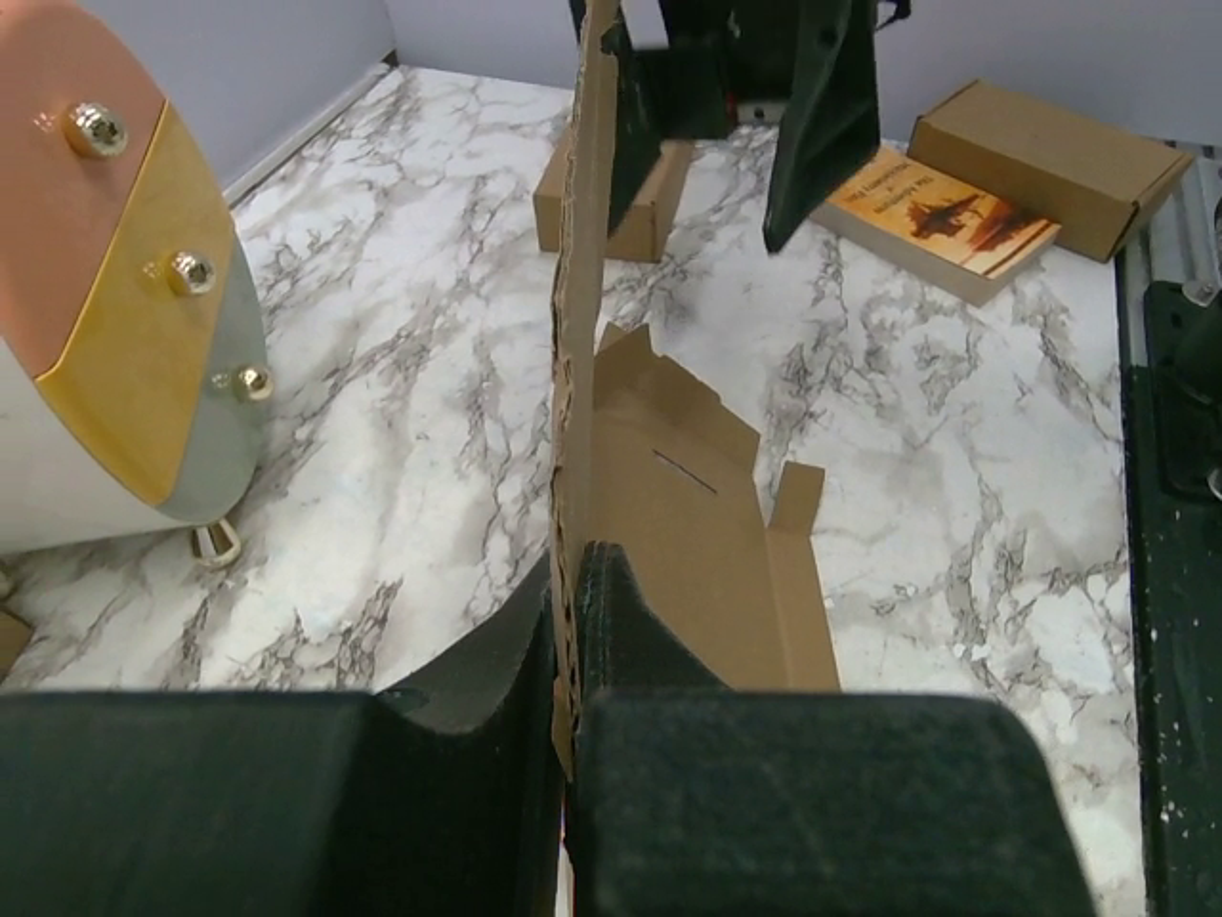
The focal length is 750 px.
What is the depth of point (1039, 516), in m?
0.43
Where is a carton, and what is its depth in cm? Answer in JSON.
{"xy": [652, 459], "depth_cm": 36.6}
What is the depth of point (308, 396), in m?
0.50
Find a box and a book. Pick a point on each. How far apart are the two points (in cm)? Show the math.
Box: at (1093, 176), depth ≈ 54.8 cm
Book: at (965, 239), depth ≈ 55.5 cm
Offset across the image ≈ 10.3 cm
Depth offset = 55.5 - 54.8 = 0.7 cm
Straight-line distance = sqrt(offset across the image^2 + depth offset^2) = sqrt(10.3^2 + 0.7^2) = 10.3 cm
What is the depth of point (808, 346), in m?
0.52
